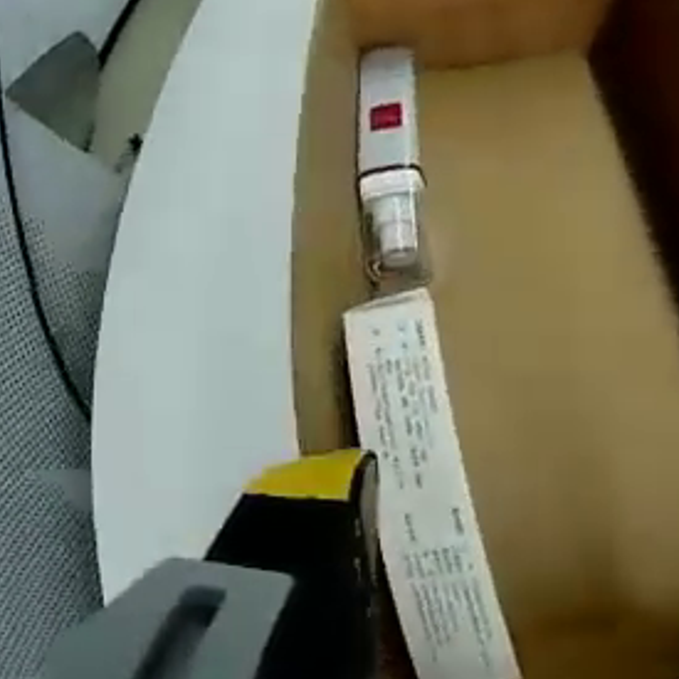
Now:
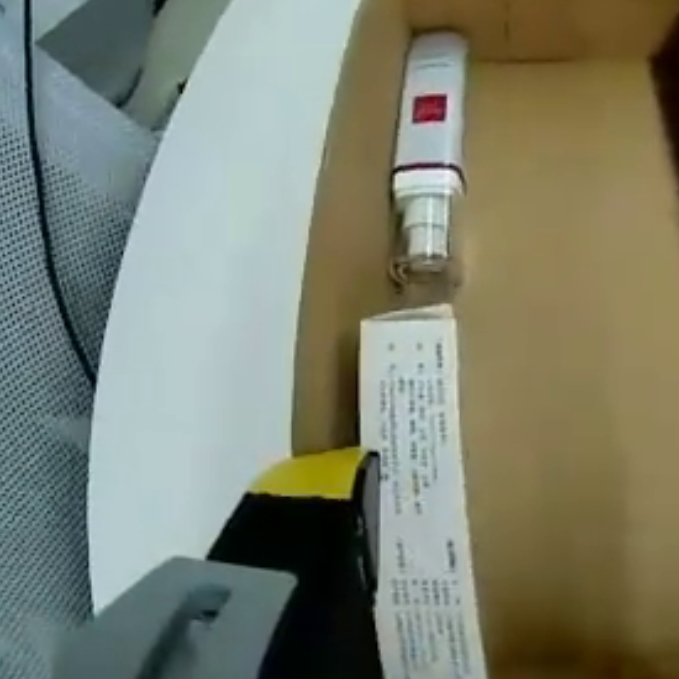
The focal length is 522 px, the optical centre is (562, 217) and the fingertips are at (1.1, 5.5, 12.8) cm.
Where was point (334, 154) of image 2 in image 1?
[305, 164]
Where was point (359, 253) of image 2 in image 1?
[336, 254]
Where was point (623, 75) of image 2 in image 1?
[561, 68]
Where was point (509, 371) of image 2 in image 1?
[488, 354]
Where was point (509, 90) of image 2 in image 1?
[457, 92]
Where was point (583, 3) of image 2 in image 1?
[518, 5]
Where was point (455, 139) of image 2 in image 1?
[413, 142]
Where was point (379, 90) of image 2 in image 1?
[337, 103]
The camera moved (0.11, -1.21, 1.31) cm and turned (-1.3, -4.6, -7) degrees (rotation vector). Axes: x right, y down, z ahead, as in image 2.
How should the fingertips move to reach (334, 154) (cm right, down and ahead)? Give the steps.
Match in image 1: (305, 164)
Lens distortion: too large to triangulate
Depth by eye ~ 13.7 cm
Right of the camera ~ -6.4 cm
Down from the camera ~ -1.8 cm
From the fingertips = (right, down, depth) - fingertips = (-6.4, -1.8, 13.7) - (1.1, 5.5, 12.8) = (-7.5, -7.3, 0.9) cm
Is that point where the fingertips would close? no
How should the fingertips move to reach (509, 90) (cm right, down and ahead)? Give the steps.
Match in image 1: (457, 92)
Lens distortion: too large to triangulate
Depth by eye ~ 25.5 cm
Right of the camera ~ -2.6 cm
Down from the camera ~ -6.4 cm
From the fingertips = (right, down, depth) - fingertips = (-2.6, -6.4, 25.5) - (1.1, 5.5, 12.8) = (-3.7, -11.9, 12.7) cm
Is that point where the fingertips would close? no
